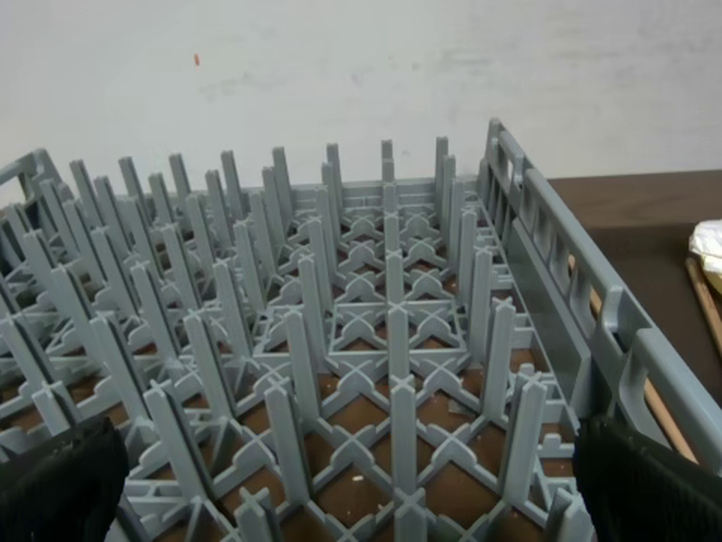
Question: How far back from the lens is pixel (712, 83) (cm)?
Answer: 54.6 centimetres

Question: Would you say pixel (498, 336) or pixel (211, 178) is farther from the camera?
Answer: Pixel (211, 178)

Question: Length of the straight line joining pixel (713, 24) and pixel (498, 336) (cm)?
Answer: 49.3 centimetres

